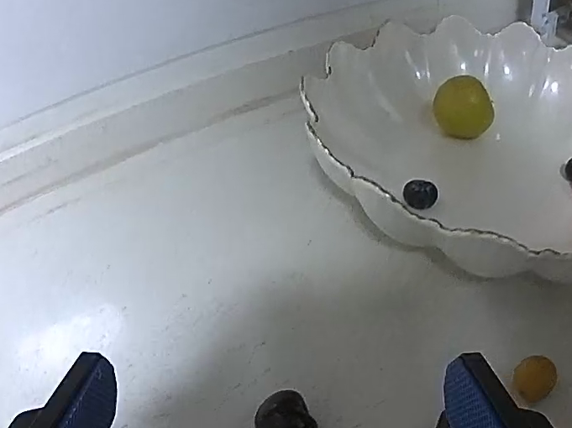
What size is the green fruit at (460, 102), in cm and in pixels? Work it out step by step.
Actual size ≈ 4.8 cm
Edge pixels: (452, 78), (473, 139)
Size in pixels = √((473 − 452)² + (139 − 78)²) = 65 px
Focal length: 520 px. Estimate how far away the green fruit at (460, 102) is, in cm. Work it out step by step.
Distance from the camera = focal length × actual size ÷ size in pixels = 520 × 4.8 ÷ 65 = 38.4 cm
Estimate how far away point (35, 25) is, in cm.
33.3
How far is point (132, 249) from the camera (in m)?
0.337
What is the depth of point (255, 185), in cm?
37.5
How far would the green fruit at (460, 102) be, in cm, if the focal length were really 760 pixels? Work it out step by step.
Distance from the camera = focal length × actual size ÷ size in pixels = 760 × 4.8 ÷ 65 = 56.1 cm
